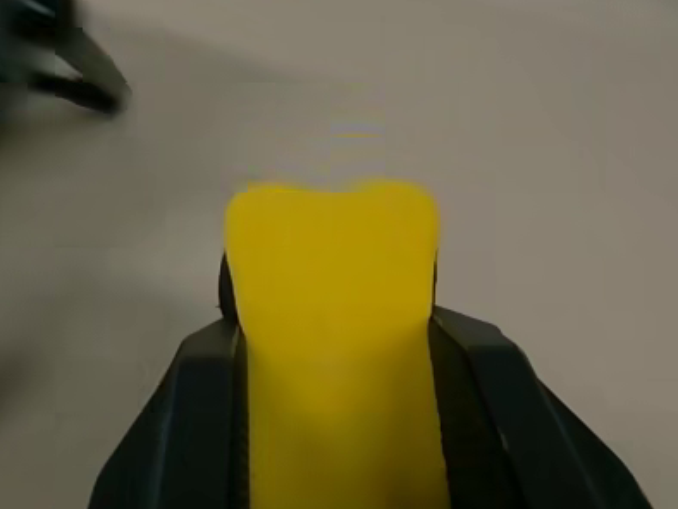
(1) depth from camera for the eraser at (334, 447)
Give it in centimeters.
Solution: 8.3 centimeters
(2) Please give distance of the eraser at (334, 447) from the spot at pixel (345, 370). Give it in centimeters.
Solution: 1.0 centimeters
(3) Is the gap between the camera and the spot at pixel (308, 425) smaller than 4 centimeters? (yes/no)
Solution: No
